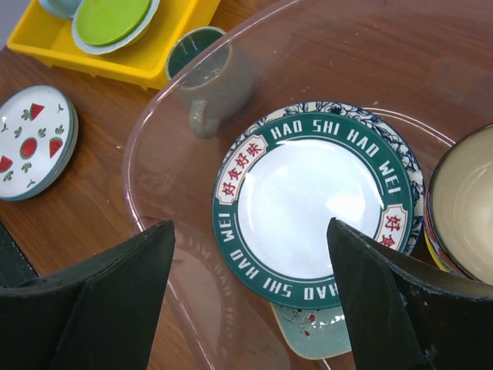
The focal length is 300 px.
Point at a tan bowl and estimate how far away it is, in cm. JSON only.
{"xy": [461, 184], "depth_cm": 22.6}
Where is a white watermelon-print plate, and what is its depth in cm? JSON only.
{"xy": [36, 125], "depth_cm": 52.5}
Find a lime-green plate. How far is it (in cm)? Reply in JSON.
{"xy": [105, 21], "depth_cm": 51.3}
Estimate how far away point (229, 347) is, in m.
0.35
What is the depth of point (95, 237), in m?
0.45
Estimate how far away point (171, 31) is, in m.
0.51
